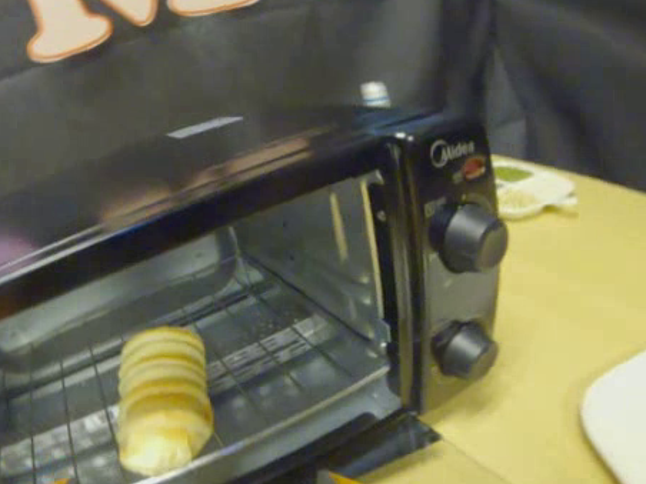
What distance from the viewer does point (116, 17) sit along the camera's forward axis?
1.710 ft

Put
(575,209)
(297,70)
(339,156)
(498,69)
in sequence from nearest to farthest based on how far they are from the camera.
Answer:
(339,156) → (575,209) → (297,70) → (498,69)

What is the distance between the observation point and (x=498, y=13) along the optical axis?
0.894m

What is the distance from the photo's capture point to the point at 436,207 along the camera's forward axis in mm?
208

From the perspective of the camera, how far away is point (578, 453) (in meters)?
0.239

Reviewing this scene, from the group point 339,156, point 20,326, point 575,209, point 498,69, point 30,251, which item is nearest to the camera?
point 30,251

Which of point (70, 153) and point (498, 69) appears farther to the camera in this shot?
point (498, 69)

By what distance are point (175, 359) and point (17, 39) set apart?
1.820ft

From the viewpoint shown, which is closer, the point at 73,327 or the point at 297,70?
the point at 73,327

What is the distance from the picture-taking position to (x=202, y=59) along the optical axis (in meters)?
0.602

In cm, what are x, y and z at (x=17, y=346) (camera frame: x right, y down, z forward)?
(-23.0, 8.8, 29.3)

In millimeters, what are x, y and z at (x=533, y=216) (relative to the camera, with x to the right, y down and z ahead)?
(266, -44, 544)

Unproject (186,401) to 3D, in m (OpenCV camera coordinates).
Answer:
(-0.058, 0.080, 0.187)

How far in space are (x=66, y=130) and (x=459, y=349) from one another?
0.557 metres

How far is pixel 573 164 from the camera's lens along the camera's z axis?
95.7cm

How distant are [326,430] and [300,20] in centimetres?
66.2

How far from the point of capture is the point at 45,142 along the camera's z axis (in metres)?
0.529

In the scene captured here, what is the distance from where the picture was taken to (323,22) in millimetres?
674

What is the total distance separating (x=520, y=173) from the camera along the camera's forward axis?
652 millimetres

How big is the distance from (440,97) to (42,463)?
0.877 metres

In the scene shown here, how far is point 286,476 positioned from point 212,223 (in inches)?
6.13

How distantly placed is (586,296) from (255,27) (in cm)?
57.8

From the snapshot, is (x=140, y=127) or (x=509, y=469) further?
(x=140, y=127)
